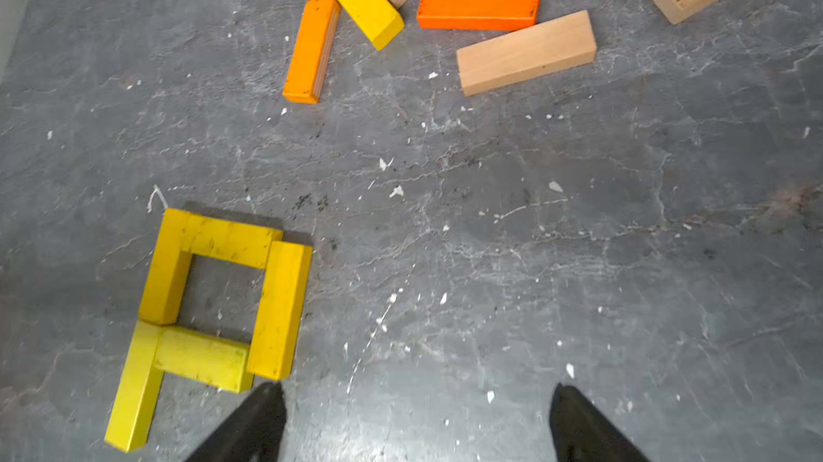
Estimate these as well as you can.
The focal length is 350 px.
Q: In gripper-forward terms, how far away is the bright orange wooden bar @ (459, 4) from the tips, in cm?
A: 23.6
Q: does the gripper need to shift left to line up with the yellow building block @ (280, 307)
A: Yes.
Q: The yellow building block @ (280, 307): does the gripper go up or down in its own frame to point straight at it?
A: down
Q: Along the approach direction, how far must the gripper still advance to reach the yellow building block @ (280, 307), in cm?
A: 13.5
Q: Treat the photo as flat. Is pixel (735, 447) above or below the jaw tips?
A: Below.
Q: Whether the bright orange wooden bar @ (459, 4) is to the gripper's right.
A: Yes.
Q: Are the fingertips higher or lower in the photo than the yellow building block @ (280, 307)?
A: Lower.
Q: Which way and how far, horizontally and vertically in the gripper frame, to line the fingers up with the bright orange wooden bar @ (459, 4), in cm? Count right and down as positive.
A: [2.6, -9.1]
